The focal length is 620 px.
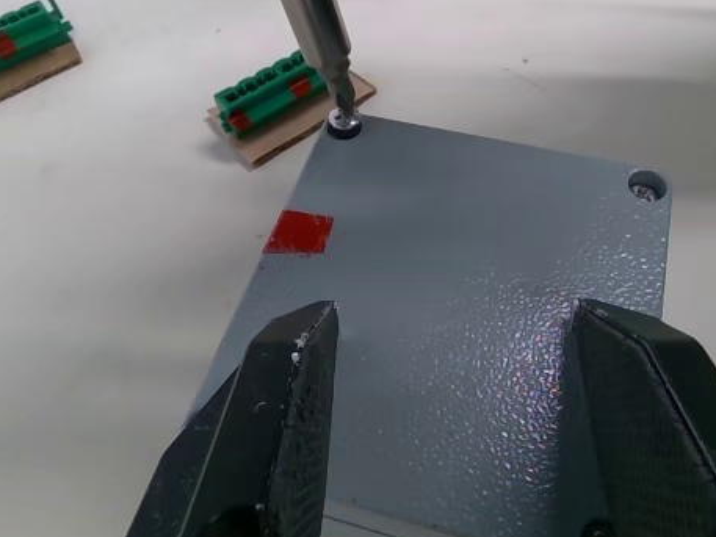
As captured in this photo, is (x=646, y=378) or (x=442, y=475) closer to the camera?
(x=646, y=378)

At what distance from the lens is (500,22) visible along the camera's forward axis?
234 millimetres

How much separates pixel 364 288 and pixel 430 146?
0.04 m

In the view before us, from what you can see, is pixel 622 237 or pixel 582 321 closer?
pixel 582 321

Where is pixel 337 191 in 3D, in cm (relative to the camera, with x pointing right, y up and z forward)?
(-0.4, 1.5, 12.0)

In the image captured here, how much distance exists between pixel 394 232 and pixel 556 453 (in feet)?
0.16

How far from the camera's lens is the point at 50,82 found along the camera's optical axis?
234mm

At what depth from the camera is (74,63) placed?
0.780ft

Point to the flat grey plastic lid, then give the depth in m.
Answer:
(467,310), 0.104 m

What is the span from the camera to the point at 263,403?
0.223ft

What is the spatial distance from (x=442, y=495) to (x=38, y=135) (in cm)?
19.6

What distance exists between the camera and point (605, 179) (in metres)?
0.12

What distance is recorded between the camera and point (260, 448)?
2.48 inches

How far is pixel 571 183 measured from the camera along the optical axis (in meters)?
0.12

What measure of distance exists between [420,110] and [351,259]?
0.12 meters

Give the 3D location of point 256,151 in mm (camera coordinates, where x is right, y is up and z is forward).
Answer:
(-33, 38, 202)

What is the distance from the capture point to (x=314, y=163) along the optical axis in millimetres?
123

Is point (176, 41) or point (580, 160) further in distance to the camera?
point (176, 41)
